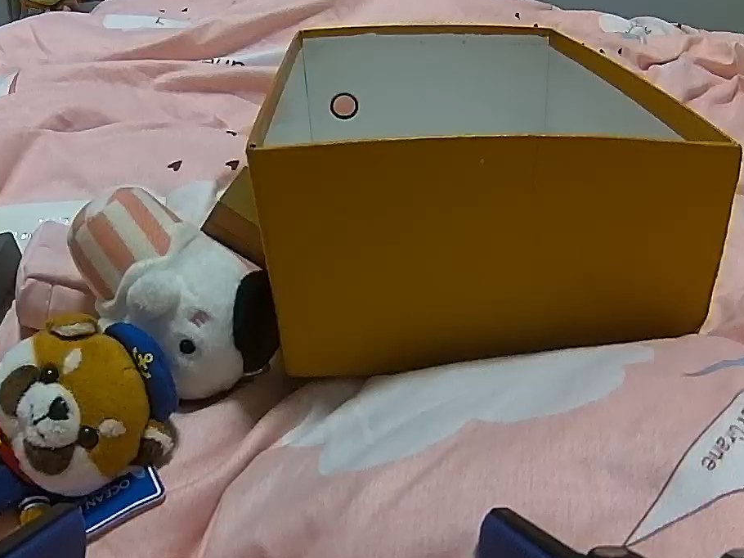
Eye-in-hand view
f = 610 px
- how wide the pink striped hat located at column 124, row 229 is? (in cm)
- 5.2cm
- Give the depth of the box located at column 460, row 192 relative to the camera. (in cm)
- 23.4cm
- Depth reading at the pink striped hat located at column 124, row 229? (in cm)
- 28.1cm
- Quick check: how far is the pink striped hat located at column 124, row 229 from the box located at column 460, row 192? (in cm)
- 15.5cm
